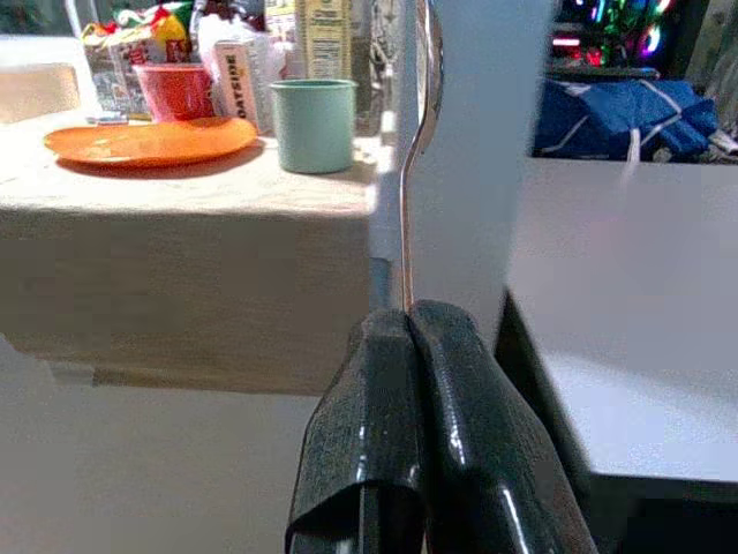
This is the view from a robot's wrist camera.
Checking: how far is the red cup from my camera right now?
approximately 612 millimetres
